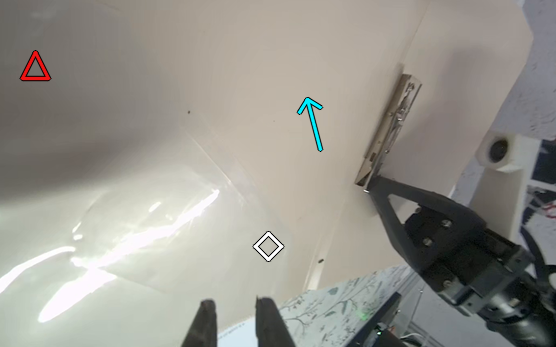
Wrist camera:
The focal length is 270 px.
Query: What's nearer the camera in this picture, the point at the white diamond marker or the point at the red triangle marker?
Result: point at the red triangle marker
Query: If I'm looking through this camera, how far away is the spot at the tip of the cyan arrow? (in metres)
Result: 0.165
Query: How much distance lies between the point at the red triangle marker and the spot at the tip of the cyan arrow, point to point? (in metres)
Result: 0.130
